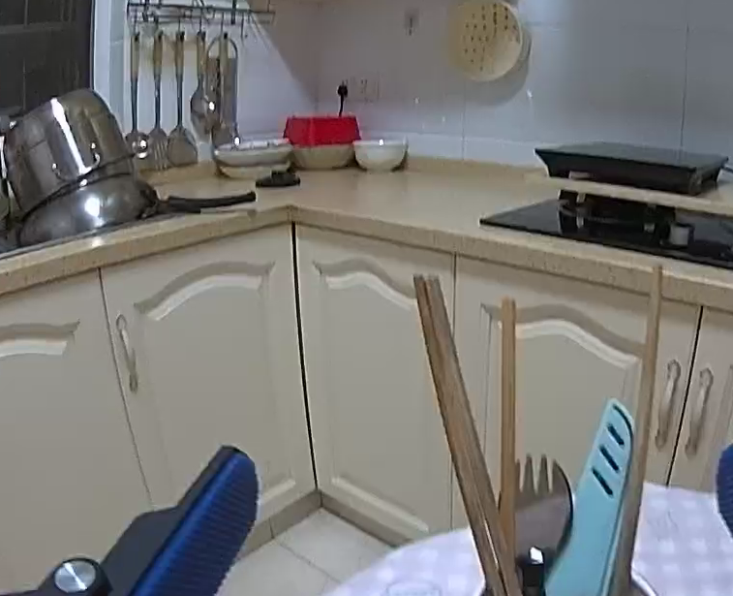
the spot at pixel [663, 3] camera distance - 1.10 m.
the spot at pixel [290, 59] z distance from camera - 1.80 m.
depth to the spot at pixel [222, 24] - 1.58 m.
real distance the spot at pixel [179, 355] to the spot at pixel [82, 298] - 0.23 m.
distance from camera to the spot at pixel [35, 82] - 1.33 m.
